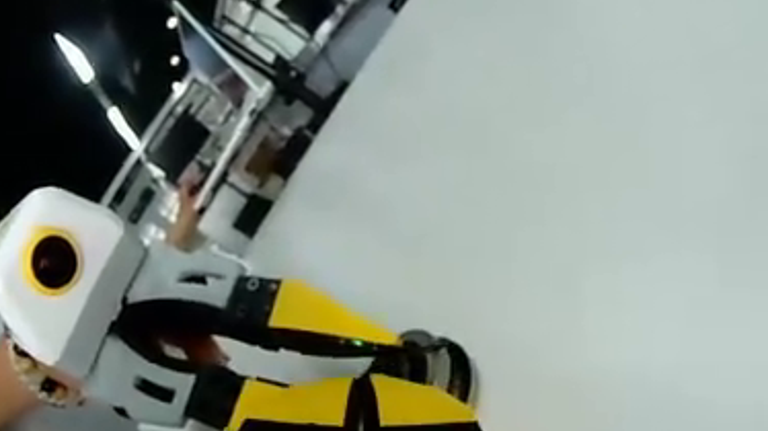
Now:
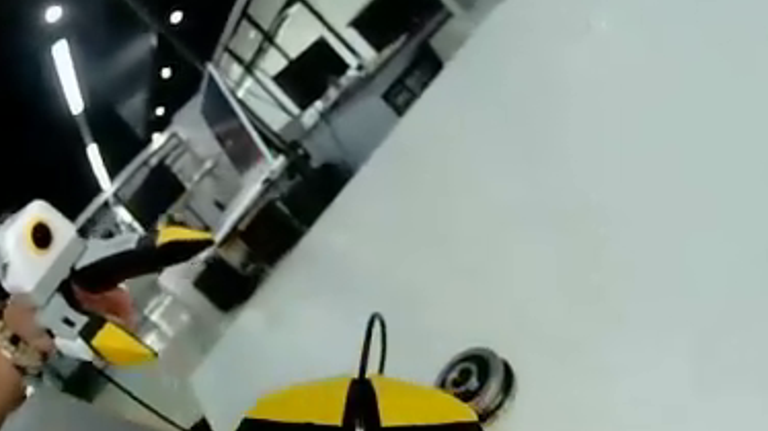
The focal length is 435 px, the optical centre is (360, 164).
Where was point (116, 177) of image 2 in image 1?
[143, 134]
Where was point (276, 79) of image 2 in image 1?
[279, 7]
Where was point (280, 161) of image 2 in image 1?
[266, 90]
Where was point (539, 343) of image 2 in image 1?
[517, 328]
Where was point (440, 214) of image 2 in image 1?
[416, 124]
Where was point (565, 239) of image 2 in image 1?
[562, 147]
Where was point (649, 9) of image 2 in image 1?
out of view
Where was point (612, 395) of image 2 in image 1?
out of view
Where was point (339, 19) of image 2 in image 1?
out of view
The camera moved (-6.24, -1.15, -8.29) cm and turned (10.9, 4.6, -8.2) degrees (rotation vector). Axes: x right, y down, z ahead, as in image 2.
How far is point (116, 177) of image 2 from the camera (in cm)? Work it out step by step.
Same point in image 1: (143, 134)
Lens distortion: too large to triangulate
Estimated depth ≈ 497.1 cm
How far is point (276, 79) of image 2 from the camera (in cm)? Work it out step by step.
Same point in image 1: (279, 7)
Lens distortion: too large to triangulate
Estimated depth ≈ 285.2 cm
